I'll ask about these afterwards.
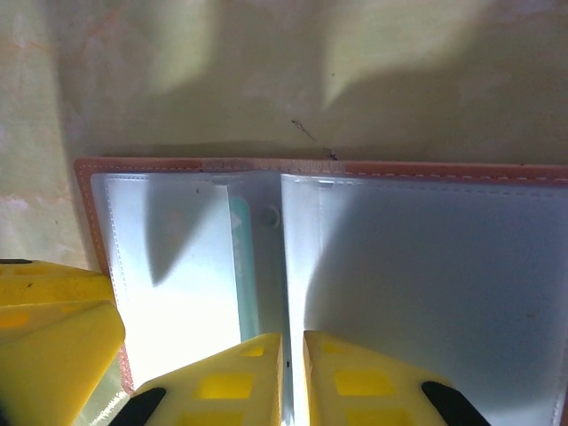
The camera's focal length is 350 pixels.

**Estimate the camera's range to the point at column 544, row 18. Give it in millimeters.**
~61 mm

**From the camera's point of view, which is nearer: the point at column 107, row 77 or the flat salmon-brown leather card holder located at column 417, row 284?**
the flat salmon-brown leather card holder located at column 417, row 284

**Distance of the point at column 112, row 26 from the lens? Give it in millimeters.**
~107 mm

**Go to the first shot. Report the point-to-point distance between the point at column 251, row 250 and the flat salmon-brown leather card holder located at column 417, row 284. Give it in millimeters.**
~44 mm

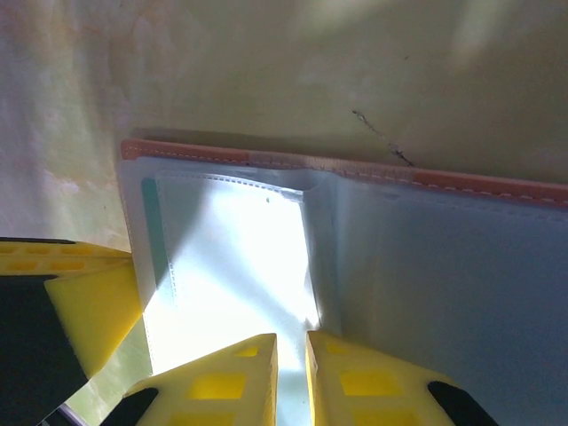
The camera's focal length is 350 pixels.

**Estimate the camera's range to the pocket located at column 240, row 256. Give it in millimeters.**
~97 mm

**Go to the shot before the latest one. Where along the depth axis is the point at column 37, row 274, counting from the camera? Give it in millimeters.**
~128 mm

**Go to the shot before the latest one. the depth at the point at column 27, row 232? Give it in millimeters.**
~163 mm

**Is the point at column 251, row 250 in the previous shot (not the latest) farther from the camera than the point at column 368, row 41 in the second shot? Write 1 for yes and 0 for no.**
1

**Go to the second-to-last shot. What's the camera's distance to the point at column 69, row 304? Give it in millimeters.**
~103 mm

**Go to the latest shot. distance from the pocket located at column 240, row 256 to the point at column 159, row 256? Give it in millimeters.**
~33 mm

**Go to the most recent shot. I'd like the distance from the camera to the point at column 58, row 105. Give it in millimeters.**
~150 mm

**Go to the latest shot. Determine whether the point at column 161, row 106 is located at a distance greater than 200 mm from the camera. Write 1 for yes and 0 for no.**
0

